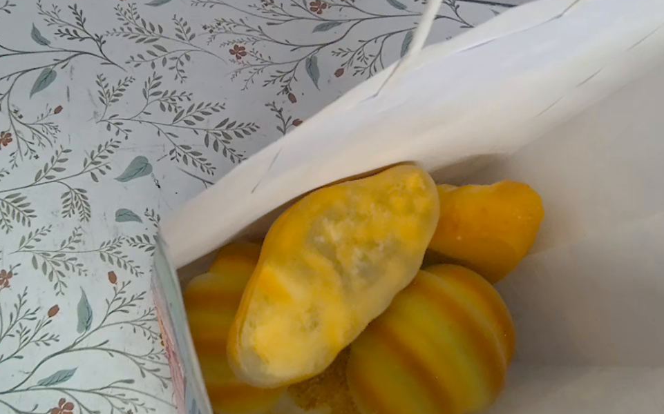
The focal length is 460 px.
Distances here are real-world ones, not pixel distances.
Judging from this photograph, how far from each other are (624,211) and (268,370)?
0.501 feet

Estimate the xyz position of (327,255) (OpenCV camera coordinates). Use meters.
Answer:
(-0.004, 0.020, 0.207)

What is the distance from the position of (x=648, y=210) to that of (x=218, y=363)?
179 millimetres

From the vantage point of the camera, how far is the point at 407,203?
0.761ft

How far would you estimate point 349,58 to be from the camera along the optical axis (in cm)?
45.4

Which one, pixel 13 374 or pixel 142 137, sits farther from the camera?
pixel 142 137

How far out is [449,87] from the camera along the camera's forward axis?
0.17 metres

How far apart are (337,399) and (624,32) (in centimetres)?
17.7

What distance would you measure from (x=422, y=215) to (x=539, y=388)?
0.309 ft

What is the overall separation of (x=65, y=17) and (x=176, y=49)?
110 mm

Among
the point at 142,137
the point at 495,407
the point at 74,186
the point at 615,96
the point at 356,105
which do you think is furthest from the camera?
the point at 142,137

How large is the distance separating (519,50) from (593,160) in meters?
0.08

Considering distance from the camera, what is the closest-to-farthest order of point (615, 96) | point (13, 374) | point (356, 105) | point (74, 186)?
point (356, 105)
point (615, 96)
point (13, 374)
point (74, 186)

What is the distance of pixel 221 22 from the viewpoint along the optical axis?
0.43m

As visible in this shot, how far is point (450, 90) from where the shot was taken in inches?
6.71

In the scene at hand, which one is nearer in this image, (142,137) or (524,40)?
(524,40)

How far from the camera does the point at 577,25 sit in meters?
0.16

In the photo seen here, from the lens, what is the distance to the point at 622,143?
21.1 cm

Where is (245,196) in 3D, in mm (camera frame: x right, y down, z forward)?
(-36, -4, 183)

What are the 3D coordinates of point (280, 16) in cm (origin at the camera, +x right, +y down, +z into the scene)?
(-5.3, -17.3, 45.0)

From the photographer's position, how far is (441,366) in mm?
216

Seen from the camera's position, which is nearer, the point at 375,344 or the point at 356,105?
the point at 356,105

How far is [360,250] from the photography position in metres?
0.21
